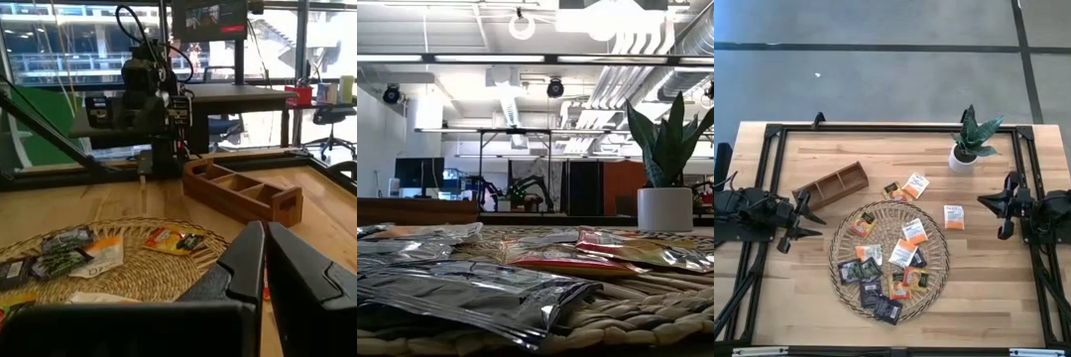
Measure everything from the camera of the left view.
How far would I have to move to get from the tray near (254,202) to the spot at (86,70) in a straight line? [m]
3.362 m or so.
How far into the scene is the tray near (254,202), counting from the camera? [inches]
Close to 19.3 in.
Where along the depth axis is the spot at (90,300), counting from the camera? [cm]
37.4 cm.
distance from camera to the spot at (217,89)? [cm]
That's 130.1 cm.
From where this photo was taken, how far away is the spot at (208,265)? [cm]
About 41.2 cm from the camera.
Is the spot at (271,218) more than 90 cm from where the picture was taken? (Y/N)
N
